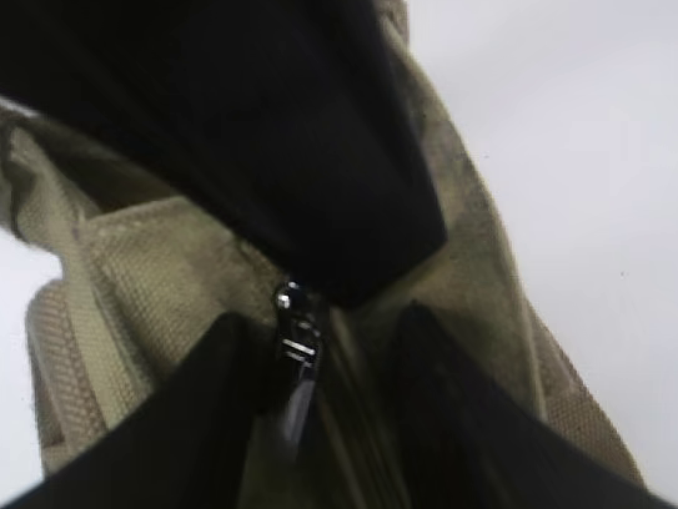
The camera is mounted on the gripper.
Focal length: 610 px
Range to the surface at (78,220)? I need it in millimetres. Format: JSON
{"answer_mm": 127}
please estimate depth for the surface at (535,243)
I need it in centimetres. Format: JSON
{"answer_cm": 31.1}
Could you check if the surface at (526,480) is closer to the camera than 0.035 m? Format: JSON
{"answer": false}
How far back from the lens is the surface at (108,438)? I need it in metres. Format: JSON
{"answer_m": 0.079}
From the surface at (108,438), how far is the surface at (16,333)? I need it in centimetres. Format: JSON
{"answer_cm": 24.7}
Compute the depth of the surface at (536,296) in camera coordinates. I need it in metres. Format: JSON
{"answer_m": 0.304}
